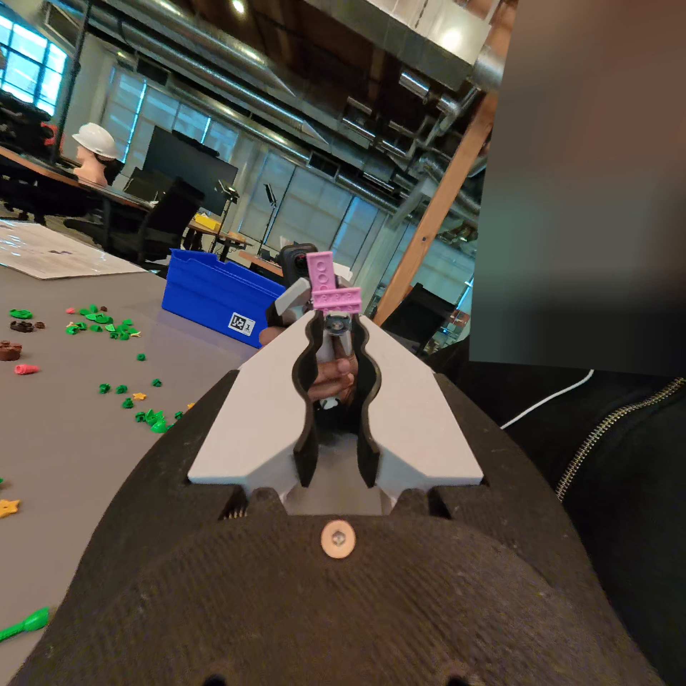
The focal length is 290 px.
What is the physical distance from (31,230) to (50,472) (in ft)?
2.096

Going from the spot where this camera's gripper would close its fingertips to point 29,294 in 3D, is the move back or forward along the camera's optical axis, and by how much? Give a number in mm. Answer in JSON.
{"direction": "forward", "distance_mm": 194}

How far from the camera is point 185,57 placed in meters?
4.301

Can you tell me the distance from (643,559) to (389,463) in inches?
6.89

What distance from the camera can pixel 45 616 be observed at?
0.387 feet

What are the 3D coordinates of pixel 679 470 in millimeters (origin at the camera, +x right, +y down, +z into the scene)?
(177, 67, 152)

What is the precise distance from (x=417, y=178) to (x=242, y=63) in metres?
2.879

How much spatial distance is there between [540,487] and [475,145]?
11.054 feet

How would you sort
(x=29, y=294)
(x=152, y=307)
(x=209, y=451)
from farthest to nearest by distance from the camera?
(x=152, y=307) → (x=29, y=294) → (x=209, y=451)

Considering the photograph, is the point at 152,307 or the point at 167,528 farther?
the point at 152,307

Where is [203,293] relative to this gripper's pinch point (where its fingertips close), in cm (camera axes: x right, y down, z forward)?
(-23.6, -6.9, 33.4)

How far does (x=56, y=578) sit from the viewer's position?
0.440 feet

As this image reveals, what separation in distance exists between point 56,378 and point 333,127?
17.229ft

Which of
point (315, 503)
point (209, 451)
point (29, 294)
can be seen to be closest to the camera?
point (209, 451)

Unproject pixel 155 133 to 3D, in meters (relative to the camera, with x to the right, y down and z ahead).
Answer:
(-3.230, -3.612, 4.961)

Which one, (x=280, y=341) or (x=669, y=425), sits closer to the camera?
(x=280, y=341)

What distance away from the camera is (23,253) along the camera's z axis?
444 mm

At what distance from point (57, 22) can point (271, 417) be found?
8185mm

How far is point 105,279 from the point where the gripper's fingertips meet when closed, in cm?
55.4

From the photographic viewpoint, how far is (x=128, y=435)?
0.225m

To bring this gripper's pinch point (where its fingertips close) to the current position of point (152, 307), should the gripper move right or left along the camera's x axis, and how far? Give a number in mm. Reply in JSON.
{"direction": "left", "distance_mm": 320}

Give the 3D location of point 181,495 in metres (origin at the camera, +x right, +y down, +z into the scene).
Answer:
(-0.034, 0.032, 0.060)

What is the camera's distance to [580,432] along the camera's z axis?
0.202m

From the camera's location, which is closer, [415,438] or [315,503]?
[415,438]

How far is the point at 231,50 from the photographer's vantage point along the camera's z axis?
12.419 feet

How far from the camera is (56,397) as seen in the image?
0.227 m

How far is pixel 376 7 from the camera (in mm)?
1967
